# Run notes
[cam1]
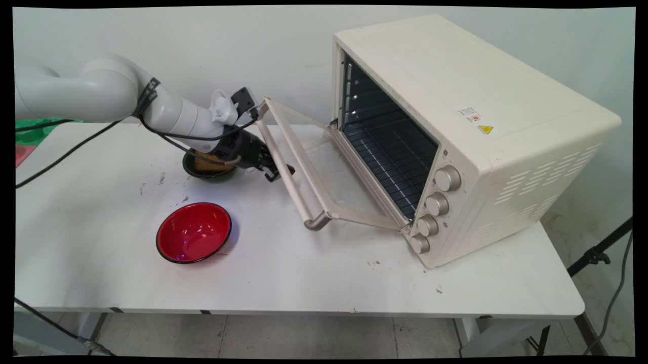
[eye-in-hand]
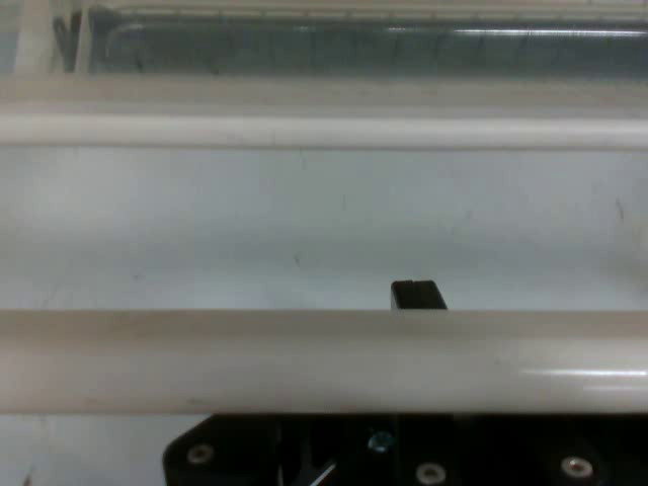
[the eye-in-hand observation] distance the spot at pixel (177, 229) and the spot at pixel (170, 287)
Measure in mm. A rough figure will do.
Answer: About 26 mm apart.
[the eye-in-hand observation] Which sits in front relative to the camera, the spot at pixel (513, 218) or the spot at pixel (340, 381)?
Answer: The spot at pixel (340, 381) is closest.
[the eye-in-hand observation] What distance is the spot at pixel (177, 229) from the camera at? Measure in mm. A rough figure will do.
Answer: That's 265 mm.
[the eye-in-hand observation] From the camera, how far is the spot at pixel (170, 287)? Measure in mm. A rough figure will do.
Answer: It's about 261 mm away.
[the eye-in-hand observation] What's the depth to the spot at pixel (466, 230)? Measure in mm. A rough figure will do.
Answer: It's roughly 266 mm from the lens.
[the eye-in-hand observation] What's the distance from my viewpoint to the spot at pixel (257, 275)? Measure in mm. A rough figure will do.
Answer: About 262 mm from the camera.
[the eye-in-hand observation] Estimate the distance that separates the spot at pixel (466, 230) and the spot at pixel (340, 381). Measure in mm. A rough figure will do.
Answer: Just about 172 mm.
